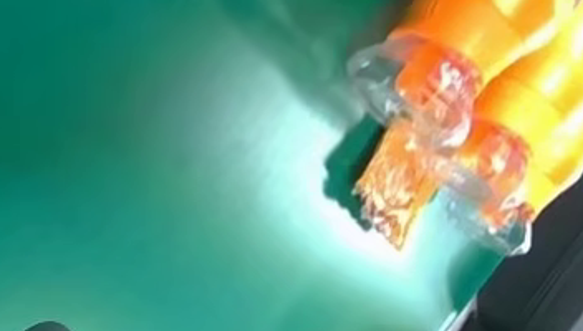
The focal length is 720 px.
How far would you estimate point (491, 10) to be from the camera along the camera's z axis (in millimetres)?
345

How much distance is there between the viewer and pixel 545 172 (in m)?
0.479

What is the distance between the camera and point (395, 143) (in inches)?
16.36

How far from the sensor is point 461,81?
1.087 ft

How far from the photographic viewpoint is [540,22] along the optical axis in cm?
35.8
